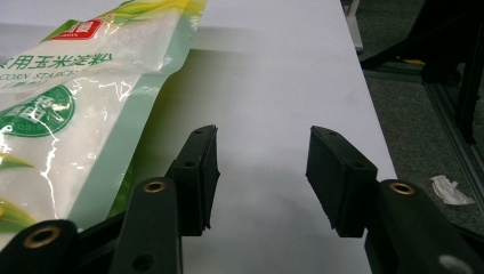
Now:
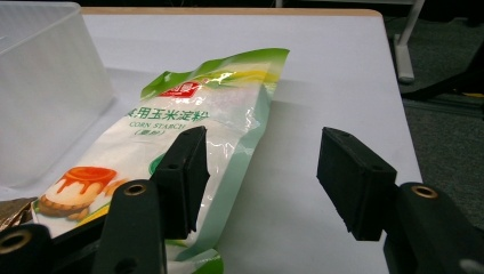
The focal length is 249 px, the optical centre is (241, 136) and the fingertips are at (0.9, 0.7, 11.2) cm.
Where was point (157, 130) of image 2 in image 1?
[37, 81]
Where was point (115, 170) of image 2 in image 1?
out of view
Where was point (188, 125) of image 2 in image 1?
[82, 70]
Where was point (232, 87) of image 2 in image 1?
[144, 20]
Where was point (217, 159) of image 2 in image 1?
[107, 102]
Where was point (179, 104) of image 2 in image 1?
[74, 48]
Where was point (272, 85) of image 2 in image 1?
[196, 18]
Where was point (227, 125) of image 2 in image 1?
[135, 65]
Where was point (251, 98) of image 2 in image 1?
[167, 29]
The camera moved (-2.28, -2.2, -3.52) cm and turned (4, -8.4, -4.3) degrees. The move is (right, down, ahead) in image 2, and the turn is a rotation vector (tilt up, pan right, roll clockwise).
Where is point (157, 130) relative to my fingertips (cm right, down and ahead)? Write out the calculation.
In image 1: (37, 81)
Lens distortion: small
With the camera's turn undone = (37, 81) rotated by (-4, 8.4, 4.3) degrees = (97, 91)
Parallax in x = 97 - 157 = -60 px
Pixels from centre = 97 - 241 = -144 px
Depth = (focal length * move right - pixels from centre * move ahead) / parallax = (249 * (-2.28) - (-144) * (-3.52)) / (-60) = (-567.72 - 506.88) / (-60) = -1074.6 / (-60) = 17.9 cm
Right of the camera = (x - centre x) * depth / focal length = (157 - 241) * 17.9 / 249 = -6.0 cm
Down from the camera = (y - centre y) * depth / focal length = (130 - 136) * 17.9 / 249 = -0.4 cm
Offset = (right, down, depth) - fingertips = (-6.0, -0.4, 17.9) - (0.9, 0.7, 11.2) = (-6.9, -1.1, 6.7) cm
Would the fingertips close on that exact spot? no
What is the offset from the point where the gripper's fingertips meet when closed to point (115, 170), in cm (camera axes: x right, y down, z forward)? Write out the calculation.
In image 1: out of view, so can't triangulate
Depth by eye ≈ 15.2 cm
Right of the camera = (x - centre x) * depth / focal length = (115 - 241) * 15.2 / 249 = -7.7 cm
Down from the camera = (y - centre y) * depth / focal length = (170 - 136) * 15.2 / 249 = 2.1 cm
Offset = (right, down, depth) - fingertips = (-7.7, 2.1, 15.2) - (0.9, 0.7, 11.2) = (-8.6, 1.4, 4.0) cm
Would the fingertips close on that exact spot? no
